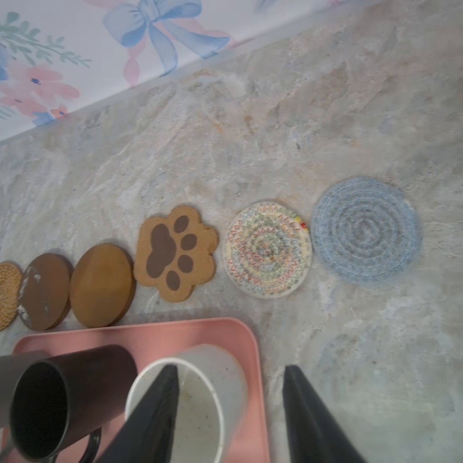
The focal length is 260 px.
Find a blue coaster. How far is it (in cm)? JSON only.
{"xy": [364, 219], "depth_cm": 27.3}
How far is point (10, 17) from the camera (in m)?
0.347
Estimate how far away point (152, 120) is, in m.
0.410
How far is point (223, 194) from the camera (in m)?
0.341
